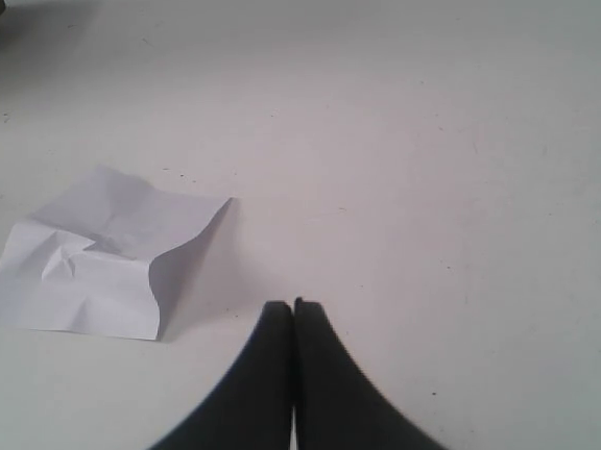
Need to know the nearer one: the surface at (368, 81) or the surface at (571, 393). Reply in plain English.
Between the surface at (368, 81) and the surface at (571, 393), the one that comes first in depth is the surface at (571, 393).
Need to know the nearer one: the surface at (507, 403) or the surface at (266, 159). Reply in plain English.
Between the surface at (507, 403) and the surface at (266, 159), the one that comes first in depth is the surface at (507, 403).
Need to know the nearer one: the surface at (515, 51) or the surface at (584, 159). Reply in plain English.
Between the surface at (515, 51) and the surface at (584, 159), the one that comes first in depth is the surface at (584, 159).
